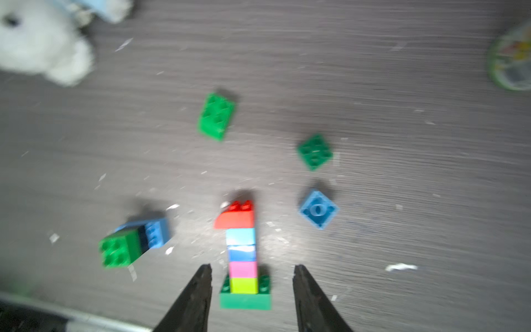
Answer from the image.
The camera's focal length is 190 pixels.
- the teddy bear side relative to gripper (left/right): Left
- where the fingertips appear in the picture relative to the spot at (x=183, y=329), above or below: Above
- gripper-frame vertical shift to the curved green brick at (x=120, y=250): 0.087 m down
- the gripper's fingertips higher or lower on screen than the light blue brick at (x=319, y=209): Lower
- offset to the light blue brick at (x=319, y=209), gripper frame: 0.074 m right, 0.052 m down and 0.115 m forward
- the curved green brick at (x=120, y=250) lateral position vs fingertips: 0.156 m left
